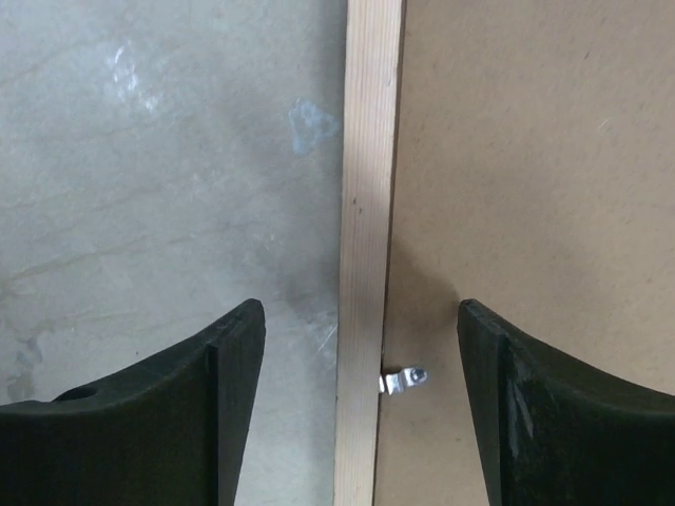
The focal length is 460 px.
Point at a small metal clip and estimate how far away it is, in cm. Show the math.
Position in the image: (404, 380)
Opposite edges: (378, 385), (428, 374)
Size in pixels = √((428 - 378)² + (385 - 374)²) = 51 px
True size ≈ 1.9 cm
Depth = focal length × true size / size in pixels = 460 × 1.9 / 51 = 17.1 cm
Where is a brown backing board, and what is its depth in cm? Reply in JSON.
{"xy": [596, 190], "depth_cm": 14.7}
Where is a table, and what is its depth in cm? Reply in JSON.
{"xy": [100, 158], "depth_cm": 15.7}
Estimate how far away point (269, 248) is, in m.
0.164
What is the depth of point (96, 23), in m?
0.144
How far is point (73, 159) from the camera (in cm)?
15.7
